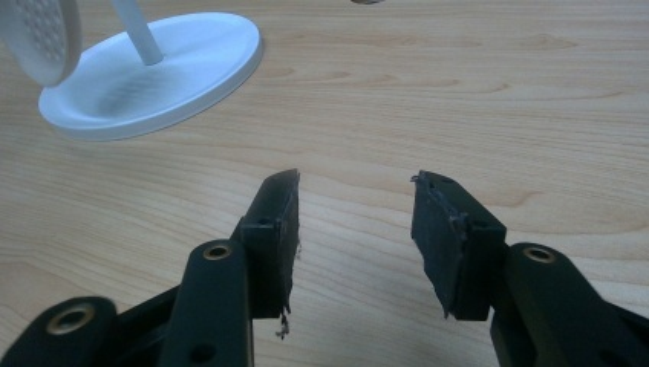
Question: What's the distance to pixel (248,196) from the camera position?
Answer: 20.0 cm.

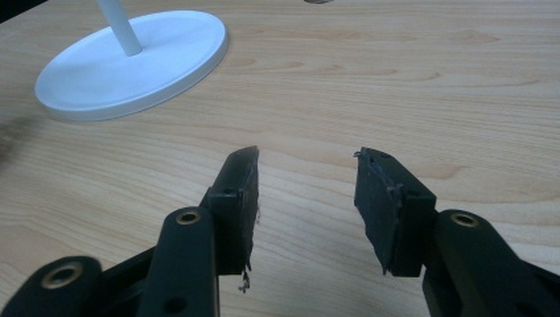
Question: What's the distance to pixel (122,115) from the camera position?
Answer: 25.9 cm.

